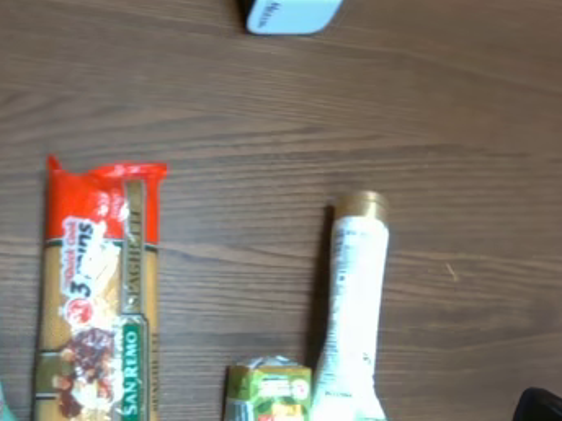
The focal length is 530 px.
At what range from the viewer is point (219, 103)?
0.480 m

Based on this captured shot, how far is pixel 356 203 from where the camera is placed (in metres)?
0.463

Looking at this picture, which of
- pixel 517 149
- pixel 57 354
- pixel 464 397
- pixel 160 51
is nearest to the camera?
pixel 57 354

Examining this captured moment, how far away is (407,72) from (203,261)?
0.315 metres

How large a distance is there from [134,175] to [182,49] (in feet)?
0.491

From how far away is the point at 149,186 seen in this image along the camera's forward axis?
39.5cm

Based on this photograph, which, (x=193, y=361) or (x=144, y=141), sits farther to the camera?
(x=144, y=141)

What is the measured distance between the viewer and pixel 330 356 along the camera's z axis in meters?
0.410

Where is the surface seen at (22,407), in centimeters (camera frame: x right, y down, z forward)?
(-17.9, 13.6, 34.3)

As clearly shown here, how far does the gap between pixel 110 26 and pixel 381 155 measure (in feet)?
0.926

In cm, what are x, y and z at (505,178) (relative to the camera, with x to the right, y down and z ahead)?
(24.0, -3.4, 60.5)

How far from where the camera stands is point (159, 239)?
16.52 inches

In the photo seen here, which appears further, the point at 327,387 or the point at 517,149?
the point at 517,149

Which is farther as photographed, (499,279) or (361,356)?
(499,279)

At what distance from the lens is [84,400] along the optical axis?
33.1cm

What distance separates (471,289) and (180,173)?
1.006ft

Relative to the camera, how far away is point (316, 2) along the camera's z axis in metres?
0.497

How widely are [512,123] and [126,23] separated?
0.436 m

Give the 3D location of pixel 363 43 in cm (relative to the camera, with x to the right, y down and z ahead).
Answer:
(8.4, -17.5, 57.4)

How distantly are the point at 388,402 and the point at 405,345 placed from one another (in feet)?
0.178

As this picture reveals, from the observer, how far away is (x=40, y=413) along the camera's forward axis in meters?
0.325

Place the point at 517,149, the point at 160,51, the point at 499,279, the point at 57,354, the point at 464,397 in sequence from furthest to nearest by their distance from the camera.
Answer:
the point at 517,149 → the point at 499,279 → the point at 464,397 → the point at 160,51 → the point at 57,354

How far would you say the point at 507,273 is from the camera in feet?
1.857
